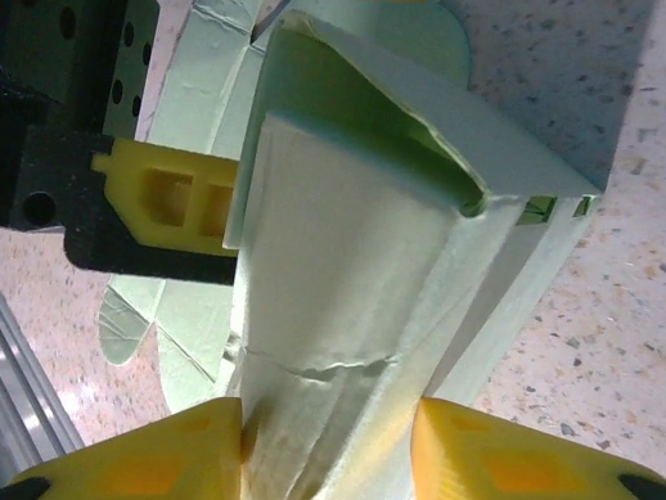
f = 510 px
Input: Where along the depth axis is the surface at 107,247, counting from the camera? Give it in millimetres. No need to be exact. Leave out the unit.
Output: 94
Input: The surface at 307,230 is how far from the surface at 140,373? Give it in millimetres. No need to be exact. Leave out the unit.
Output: 221
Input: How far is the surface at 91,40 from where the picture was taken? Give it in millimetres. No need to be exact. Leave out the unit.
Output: 121
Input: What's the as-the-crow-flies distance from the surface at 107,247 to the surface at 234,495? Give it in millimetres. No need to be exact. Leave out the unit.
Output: 50
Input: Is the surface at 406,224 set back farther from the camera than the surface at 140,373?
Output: No.
